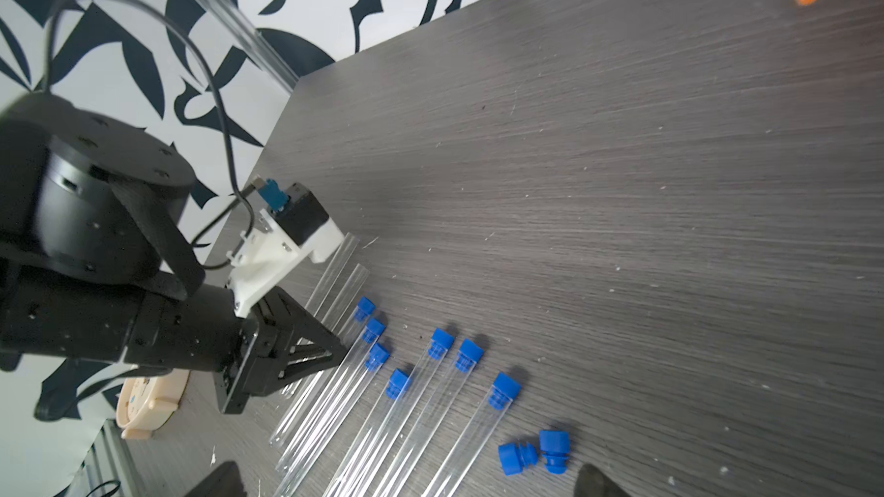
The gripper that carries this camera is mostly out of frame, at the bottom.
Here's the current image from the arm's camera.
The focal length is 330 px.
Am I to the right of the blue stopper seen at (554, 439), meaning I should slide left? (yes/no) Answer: No
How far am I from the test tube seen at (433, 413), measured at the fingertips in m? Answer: 0.159
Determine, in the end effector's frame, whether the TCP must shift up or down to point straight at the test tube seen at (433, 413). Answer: down
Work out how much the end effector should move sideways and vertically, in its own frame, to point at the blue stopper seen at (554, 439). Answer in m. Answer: right by 0.075 and down by 0.065
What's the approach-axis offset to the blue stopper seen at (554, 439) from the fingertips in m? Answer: 0.069
